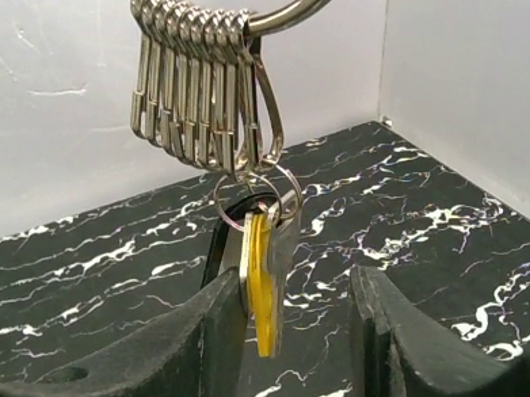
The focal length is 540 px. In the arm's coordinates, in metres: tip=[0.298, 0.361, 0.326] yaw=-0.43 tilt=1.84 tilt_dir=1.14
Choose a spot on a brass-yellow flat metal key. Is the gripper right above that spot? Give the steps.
Brass-yellow flat metal key: pixel (259, 278)
Spot straight below the gripper: (297, 275)
Error right in the image ≈ -0.010 m
Error up in the image ≈ -0.009 m
Image right, in the arm's axes = (cos(yaw), sin(yaw)) = (cos(-0.43), sin(-0.43)) = (0.909, -0.417)
Image up, in the arm's axes = (-sin(yaw), cos(yaw)) = (0.417, 0.909)
Move = error right × image right + error up × image up = -0.010 × (0.909, -0.417) + (-0.009) × (0.417, 0.909) = (-0.013, -0.004) m
New position = tip + move = (0.298, 0.361) + (-0.013, -0.004) = (0.285, 0.357) m
Length of the move = √((-0.013)² + (-0.004)²) = 0.014 m
Lined up (within 0.02 m)? 0.014 < 0.02, so yes
